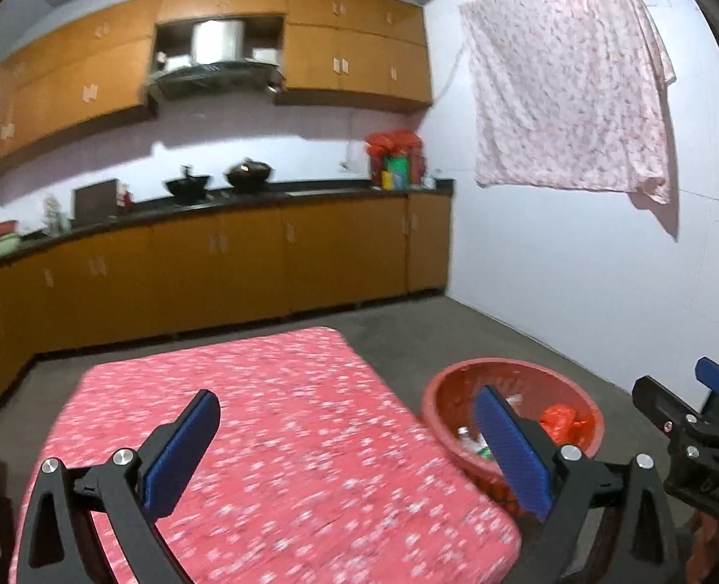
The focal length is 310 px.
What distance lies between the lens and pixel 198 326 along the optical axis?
1599 mm

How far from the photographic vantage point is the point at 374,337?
65.15 inches

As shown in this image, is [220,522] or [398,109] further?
[398,109]

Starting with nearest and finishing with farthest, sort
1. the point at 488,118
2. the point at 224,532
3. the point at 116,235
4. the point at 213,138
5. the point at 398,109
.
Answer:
the point at 224,532, the point at 116,235, the point at 488,118, the point at 213,138, the point at 398,109

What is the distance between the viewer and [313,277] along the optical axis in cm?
180.0

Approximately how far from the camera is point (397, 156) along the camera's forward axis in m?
2.10

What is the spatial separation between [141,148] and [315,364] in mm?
2126

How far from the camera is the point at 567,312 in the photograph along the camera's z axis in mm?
1299

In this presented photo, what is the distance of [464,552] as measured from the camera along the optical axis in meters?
0.18

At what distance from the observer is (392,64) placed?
1750 mm

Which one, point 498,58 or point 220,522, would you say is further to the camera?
point 498,58

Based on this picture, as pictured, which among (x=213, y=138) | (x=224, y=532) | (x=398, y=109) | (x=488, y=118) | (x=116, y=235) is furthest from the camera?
(x=398, y=109)

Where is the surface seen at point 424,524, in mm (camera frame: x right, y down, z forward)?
(61, 209, 216)

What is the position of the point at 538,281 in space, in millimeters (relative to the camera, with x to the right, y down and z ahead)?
(966, -64, 1463)

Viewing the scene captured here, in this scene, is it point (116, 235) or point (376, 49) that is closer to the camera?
point (116, 235)

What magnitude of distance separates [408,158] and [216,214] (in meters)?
1.43

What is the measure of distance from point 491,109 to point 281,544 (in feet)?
6.70

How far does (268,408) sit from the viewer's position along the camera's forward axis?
38.8cm

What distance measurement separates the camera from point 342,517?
0.747 ft

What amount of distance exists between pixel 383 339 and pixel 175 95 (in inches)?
82.29

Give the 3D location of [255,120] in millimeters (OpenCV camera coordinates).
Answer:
(-728, -1235, 1860)

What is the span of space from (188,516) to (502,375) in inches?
20.17

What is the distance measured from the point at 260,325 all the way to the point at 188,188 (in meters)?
0.94
